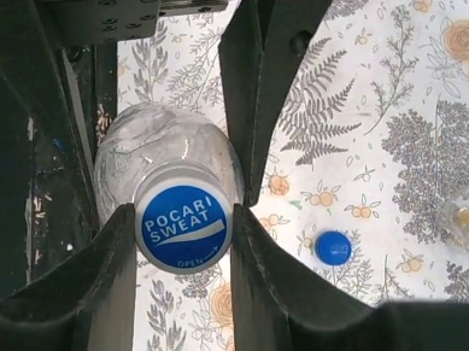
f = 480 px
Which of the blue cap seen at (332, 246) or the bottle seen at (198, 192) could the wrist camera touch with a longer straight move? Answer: the blue cap
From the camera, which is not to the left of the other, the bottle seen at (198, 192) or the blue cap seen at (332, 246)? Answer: the blue cap
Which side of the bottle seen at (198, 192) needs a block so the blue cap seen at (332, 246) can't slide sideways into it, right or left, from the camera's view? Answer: right
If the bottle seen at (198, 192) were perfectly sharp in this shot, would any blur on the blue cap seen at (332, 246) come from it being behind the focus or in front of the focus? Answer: behind the focus
